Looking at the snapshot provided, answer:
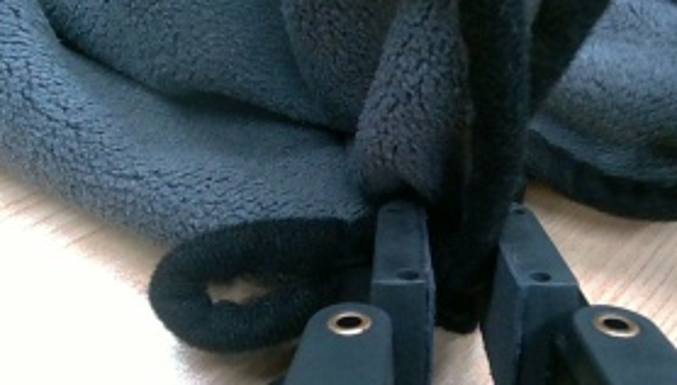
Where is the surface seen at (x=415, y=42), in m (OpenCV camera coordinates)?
(0.013, -0.026, 0.091)

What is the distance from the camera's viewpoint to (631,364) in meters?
0.058

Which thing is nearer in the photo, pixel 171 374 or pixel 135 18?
pixel 171 374

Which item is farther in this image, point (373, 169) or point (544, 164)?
point (544, 164)

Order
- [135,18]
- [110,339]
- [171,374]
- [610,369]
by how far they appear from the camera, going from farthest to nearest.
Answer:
[135,18]
[110,339]
[171,374]
[610,369]

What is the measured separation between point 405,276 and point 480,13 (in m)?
0.040

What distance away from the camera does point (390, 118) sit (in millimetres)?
98

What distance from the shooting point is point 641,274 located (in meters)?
0.148

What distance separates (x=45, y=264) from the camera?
0.140m

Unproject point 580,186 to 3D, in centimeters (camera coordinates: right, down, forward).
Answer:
(7.5, -0.2, 15.7)

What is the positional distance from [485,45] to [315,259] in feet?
0.186

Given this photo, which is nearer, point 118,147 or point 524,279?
point 524,279

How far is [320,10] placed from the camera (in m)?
0.108

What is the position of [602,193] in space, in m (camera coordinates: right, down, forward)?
(0.081, 0.000, 0.154)

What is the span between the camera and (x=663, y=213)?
15.0 cm

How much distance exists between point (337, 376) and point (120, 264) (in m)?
0.084

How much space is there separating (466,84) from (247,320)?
60 mm

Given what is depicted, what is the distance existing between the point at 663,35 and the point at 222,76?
0.404 feet

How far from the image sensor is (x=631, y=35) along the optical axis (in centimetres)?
14.2

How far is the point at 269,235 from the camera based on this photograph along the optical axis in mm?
110

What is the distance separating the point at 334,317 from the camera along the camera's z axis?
2.81 inches

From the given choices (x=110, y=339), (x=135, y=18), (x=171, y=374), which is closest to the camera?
(x=171, y=374)
